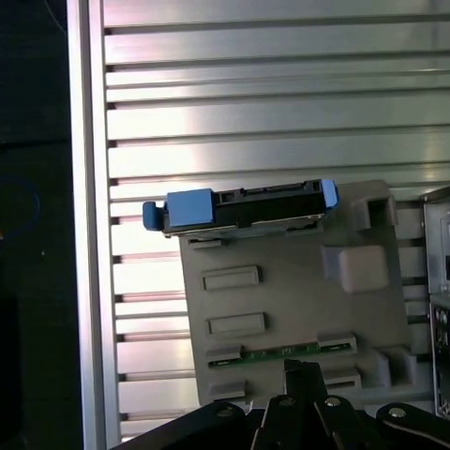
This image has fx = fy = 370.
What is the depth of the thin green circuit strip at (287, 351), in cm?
35.4
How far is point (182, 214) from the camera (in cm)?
22.1
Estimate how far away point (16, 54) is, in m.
1.19
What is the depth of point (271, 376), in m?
0.37
